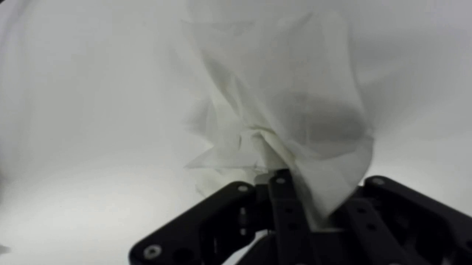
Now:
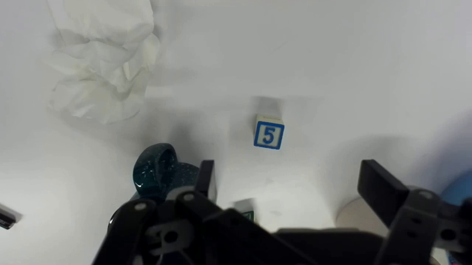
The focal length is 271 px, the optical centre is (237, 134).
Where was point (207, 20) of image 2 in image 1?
[461, 48]
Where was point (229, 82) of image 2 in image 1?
out of view
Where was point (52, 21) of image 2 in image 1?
[164, 81]
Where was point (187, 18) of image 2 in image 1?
[412, 51]
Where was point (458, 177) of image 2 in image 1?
out of view
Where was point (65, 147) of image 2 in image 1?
hidden
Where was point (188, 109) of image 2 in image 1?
hidden
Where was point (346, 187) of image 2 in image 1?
out of view
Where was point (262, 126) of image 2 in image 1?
out of view
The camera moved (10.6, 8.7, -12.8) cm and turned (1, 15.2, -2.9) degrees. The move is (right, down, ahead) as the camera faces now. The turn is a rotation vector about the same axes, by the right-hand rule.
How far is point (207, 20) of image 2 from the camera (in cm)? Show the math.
Match in image 1: (461, 48)
Lens distortion: small
Corrected for the turn = (461, 48) rotated by (-1, -15.2, 2.9) degrees = (362, 74)
Disparity in x = 362 − 207 = 155 px
Pixels from centre = 362 − 237 = 125 px
Depth = (focal length × move right − pixels from centre × move ahead) / disparity = (271 × 10.6 − 125 × (-12.8)) / 155 = (2872.6 − (-1600)) / 155 = 4472.6 / 155 = 28.9 cm
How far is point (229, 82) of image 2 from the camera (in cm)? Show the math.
Match in image 1: out of view, so can't triangulate
Depth by eye ≈ 30.8 cm
